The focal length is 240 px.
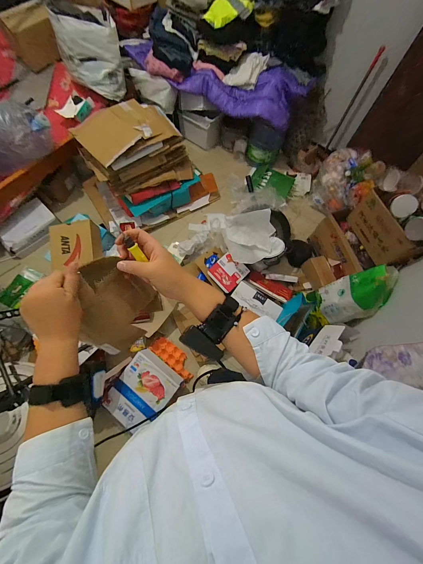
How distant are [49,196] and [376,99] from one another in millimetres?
2013

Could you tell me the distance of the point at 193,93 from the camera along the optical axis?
1515 mm

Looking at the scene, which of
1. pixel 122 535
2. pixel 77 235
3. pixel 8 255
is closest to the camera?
pixel 122 535

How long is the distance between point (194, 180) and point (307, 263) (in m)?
0.87

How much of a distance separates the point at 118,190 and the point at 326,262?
48.94 inches

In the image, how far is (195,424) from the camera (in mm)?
251

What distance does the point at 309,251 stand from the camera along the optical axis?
1438 mm

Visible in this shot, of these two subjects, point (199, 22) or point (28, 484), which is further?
point (199, 22)

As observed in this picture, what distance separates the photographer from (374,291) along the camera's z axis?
105.8 cm

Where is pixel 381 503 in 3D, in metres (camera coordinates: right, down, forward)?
(0.108, 0.141, 0.151)

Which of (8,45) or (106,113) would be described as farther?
(8,45)

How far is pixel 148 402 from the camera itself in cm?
107.4

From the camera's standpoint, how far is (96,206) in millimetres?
1565

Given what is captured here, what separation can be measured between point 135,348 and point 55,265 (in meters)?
0.57

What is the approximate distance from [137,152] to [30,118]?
1.758 ft

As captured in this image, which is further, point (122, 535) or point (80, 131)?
point (80, 131)

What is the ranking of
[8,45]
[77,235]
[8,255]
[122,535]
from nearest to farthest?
[122,535], [77,235], [8,255], [8,45]

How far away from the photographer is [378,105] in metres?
1.35

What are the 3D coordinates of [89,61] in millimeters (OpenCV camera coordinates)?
(-633, -1148, 1237)

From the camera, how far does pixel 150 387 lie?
1.08 metres

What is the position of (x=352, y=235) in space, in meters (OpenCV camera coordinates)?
(0.749, -0.249, 1.264)

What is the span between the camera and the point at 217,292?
379mm

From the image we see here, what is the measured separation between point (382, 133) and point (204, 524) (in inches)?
77.26
